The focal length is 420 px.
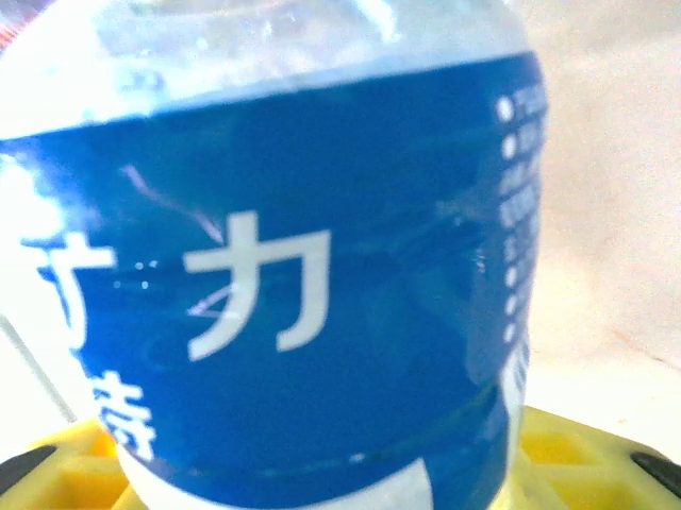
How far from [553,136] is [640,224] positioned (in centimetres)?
5.9

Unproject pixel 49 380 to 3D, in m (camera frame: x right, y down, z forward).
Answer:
(-0.171, 0.075, 0.246)

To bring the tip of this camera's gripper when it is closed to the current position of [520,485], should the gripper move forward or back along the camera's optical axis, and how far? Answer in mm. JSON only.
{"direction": "back", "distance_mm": 36}

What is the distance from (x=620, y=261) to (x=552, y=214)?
39mm

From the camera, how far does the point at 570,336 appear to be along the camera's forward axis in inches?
8.02

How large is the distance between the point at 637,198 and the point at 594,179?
22mm

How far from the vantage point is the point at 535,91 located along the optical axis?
0.20 meters

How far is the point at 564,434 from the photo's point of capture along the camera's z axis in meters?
0.07

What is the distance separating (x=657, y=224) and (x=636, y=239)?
0.037 ft

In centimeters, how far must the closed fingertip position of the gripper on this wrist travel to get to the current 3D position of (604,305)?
16.7

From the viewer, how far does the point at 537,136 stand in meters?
0.20

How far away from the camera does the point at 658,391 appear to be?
19.9 cm

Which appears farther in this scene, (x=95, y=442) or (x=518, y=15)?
(x=518, y=15)

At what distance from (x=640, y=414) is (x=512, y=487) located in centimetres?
19.3

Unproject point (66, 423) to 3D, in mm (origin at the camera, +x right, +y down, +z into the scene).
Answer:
(-161, 100, 245)

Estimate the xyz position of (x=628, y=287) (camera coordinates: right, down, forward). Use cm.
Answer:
(14.0, 1.6, 19.9)

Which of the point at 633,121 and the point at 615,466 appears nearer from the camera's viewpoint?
the point at 615,466

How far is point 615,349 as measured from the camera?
0.660 ft

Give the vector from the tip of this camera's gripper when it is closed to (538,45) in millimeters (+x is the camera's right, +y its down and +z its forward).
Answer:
(95, -135, 106)

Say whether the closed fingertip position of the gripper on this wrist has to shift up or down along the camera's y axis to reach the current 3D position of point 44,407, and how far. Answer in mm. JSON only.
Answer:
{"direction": "down", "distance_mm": 57}

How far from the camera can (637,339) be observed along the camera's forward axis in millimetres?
200

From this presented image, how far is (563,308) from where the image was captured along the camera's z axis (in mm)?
204

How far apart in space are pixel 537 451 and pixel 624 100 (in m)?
0.20

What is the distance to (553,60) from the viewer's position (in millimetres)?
200
